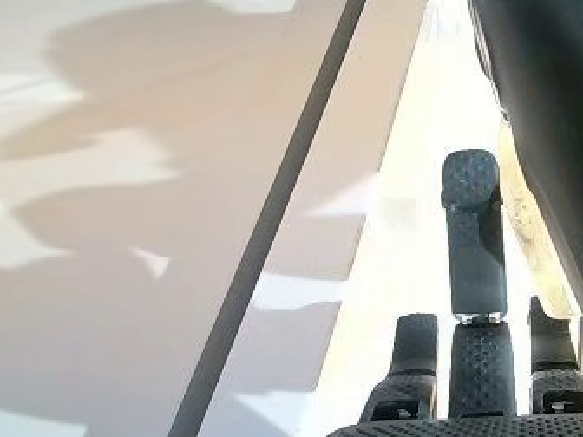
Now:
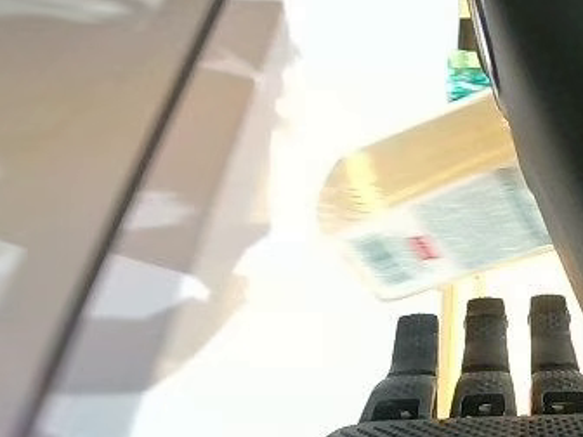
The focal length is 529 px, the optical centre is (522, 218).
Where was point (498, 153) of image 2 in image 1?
out of view
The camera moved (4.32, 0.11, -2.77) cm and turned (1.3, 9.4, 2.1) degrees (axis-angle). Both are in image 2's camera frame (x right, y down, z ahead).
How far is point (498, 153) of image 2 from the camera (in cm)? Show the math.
In image 1: out of view, so can't triangulate
Depth by eye ~ 17.8 cm
